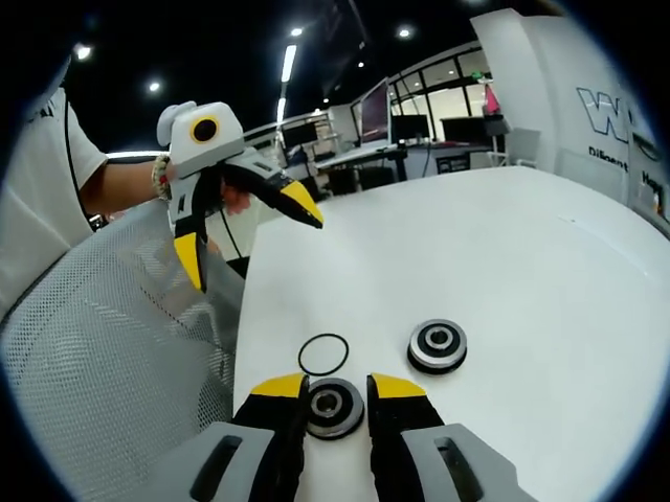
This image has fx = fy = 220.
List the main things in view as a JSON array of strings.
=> ["table", "round metal parts", "thin black ring", "grippers", "mesh chair", "person", "monitors", "ceiling lights"]
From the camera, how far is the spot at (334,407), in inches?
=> ~4.5 inches
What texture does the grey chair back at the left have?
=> Fine mesh
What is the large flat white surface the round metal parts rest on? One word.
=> Table
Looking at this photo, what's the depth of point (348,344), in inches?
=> ~7.0 inches
